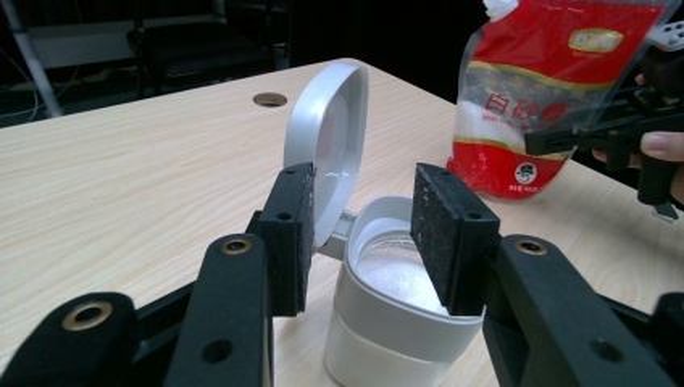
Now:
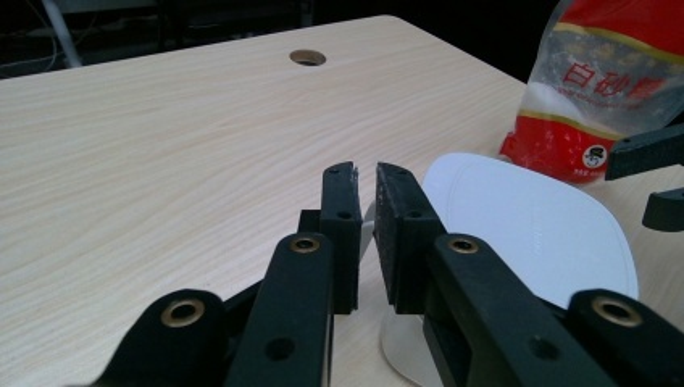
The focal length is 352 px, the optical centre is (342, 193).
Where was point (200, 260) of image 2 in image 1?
[158, 289]
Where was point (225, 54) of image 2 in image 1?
[191, 100]
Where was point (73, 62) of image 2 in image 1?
[54, 112]
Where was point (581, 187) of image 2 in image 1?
[519, 204]
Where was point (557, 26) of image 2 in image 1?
[470, 64]
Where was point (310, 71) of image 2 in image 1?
[271, 112]
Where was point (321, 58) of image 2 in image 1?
[283, 100]
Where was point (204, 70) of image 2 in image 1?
[171, 115]
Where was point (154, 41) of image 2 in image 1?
[135, 89]
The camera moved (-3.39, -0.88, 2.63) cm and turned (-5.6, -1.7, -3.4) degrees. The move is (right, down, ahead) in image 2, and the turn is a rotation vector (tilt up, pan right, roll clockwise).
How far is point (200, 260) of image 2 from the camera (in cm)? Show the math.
In image 1: (158, 289)
Lens distortion: small
Corrected for the turn = (158, 289) rotated by (5.6, 1.7, 3.4) degrees = (170, 241)
Disparity in x = 170 - 200 = -30 px
Pixels from centre = 170 - 342 = -172 px
Depth = (focal length * move right - pixels from centre * move ahead) / disparity = (352 * (-3.39) - (-172) * 2.63) / (-30) = (-1193.28 - (-452.36)) / (-30) = -740.92 / (-30) = 24.7 cm
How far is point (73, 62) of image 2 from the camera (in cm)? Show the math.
In image 1: (54, 112)
Lens distortion: small
Corrected for the turn = (54, 112) rotated by (5.6, 1.7, 3.4) degrees = (69, 60)
Disparity in x = 69 - 73 = -4 px, too small to triangulate
Depth: about 132.7 cm
